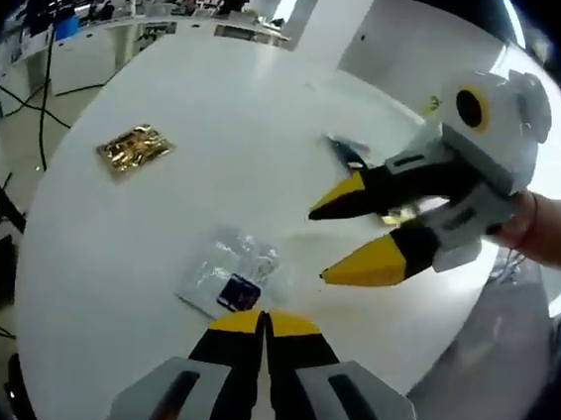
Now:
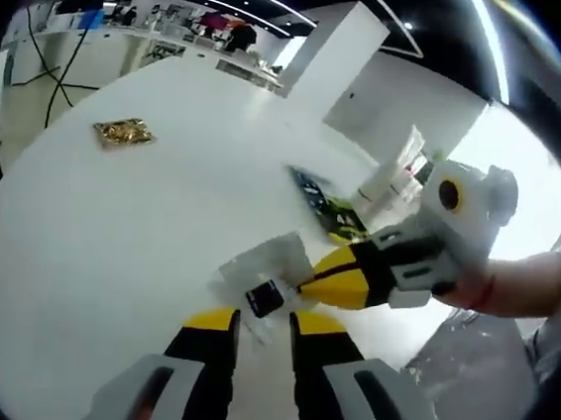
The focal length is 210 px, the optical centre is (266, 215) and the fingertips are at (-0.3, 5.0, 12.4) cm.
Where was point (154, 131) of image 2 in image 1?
[168, 134]
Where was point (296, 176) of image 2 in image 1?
[336, 149]
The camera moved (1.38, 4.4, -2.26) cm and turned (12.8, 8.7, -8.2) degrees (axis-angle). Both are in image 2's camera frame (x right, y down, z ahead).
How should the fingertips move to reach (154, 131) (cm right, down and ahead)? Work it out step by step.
In image 1: (168, 134)
Lens distortion: too large to triangulate
Depth ≈ 21.2 cm
Right of the camera ≈ -13.5 cm
Down from the camera ≈ -10.1 cm
From the fingertips = (right, down, depth) - fingertips = (-13.5, -10.1, 21.2) - (-0.3, 5.0, 12.4) = (-13.2, -15.1, 8.8) cm
If I closed now, would that point be between the fingertips? no
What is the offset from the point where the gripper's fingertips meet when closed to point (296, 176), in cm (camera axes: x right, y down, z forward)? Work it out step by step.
In image 1: (336, 149)
Lens distortion: too large to triangulate
Depth ≈ 31.3 cm
Right of the camera ≈ 4.6 cm
Down from the camera ≈ -5.9 cm
From the fingertips = (right, down, depth) - fingertips = (4.6, -5.9, 31.3) - (-0.3, 5.0, 12.4) = (4.9, -10.9, 18.9) cm
If I closed now, would that point be between the fingertips? no
